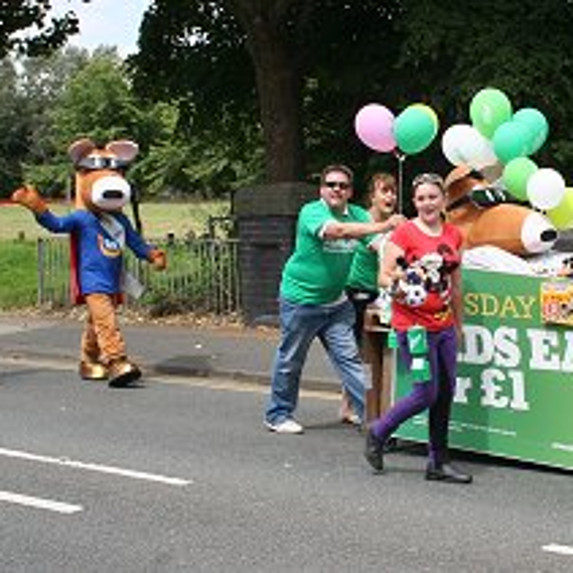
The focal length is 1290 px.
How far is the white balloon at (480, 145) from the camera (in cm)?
823.4
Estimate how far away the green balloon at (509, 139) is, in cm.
807.0
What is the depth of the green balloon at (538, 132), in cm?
815.6
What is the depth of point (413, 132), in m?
8.172
